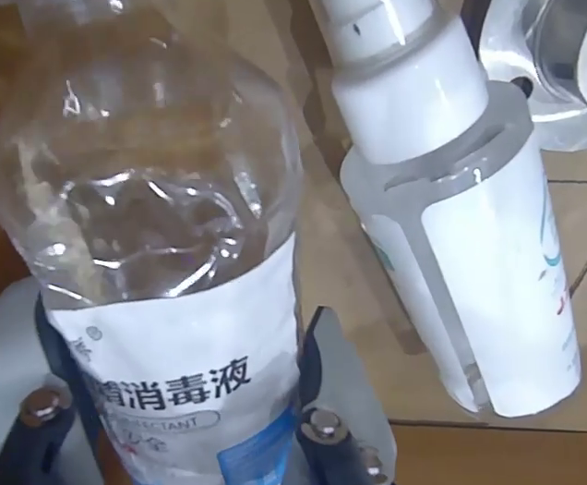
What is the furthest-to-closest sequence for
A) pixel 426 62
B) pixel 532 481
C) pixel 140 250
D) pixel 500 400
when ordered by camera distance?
1. pixel 532 481
2. pixel 500 400
3. pixel 426 62
4. pixel 140 250

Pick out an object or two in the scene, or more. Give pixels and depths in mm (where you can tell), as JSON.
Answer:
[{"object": "clear bottle", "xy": [137, 195]}, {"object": "spray bottle", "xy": [451, 240], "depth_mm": 114}]

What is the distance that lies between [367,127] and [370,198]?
17mm

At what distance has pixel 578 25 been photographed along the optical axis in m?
0.112

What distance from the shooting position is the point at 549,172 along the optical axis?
13.9 centimetres

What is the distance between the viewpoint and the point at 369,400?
0.349 ft

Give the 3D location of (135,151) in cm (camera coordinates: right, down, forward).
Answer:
(-2.7, -1.6, 7.6)

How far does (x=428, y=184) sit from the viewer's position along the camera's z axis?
11.0cm

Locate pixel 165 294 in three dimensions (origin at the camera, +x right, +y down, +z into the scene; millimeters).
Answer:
(-23, 9, 80)

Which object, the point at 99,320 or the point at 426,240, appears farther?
the point at 426,240

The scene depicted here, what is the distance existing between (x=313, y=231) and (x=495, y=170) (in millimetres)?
52

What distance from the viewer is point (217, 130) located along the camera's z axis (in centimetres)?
7.9

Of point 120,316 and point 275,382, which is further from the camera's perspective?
point 275,382

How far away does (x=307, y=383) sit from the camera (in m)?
0.110

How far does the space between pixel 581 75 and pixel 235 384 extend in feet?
0.337

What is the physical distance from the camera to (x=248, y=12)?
0.373ft

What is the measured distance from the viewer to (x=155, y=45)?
0.078m

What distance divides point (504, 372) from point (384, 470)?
6.1cm
